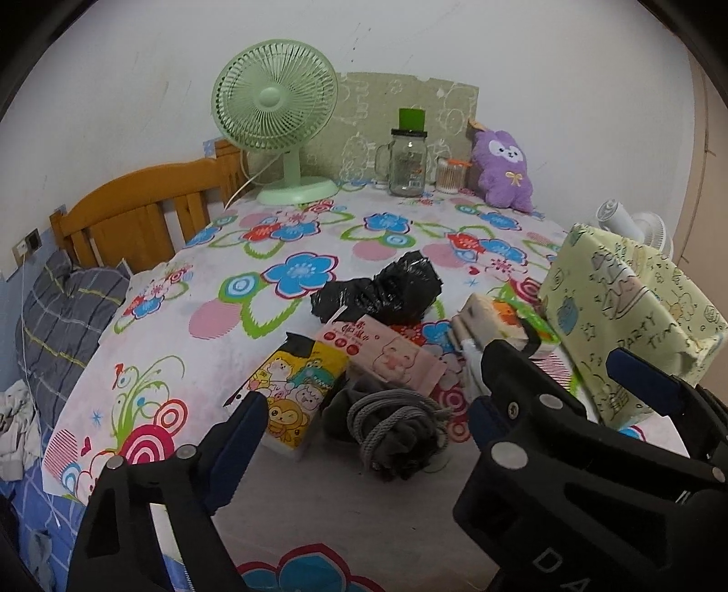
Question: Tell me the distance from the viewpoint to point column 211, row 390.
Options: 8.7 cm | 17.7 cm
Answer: 17.7 cm

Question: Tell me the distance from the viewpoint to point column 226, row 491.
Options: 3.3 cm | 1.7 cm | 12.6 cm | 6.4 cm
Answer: 6.4 cm

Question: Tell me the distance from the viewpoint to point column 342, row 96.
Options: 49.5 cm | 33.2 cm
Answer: 49.5 cm

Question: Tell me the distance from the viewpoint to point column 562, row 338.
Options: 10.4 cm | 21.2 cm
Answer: 21.2 cm

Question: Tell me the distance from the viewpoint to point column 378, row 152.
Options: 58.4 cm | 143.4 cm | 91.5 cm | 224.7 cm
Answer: 58.4 cm

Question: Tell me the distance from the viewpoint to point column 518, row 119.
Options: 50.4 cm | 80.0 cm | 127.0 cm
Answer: 50.4 cm

